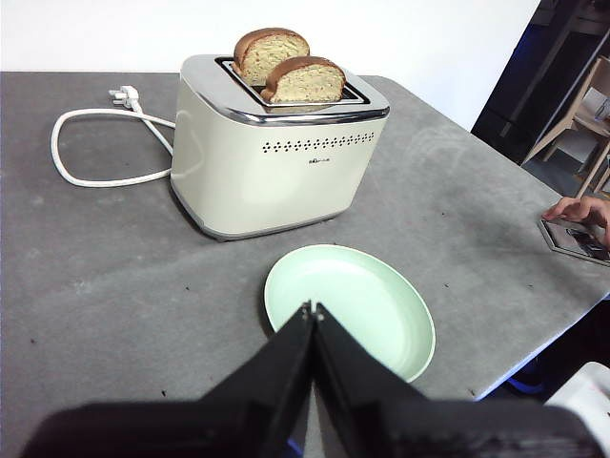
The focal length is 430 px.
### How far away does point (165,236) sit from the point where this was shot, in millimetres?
526

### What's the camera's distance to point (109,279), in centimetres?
45.6

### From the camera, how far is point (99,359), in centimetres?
38.8

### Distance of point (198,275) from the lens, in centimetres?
49.3

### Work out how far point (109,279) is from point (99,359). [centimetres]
9.6

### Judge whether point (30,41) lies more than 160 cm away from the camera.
No.

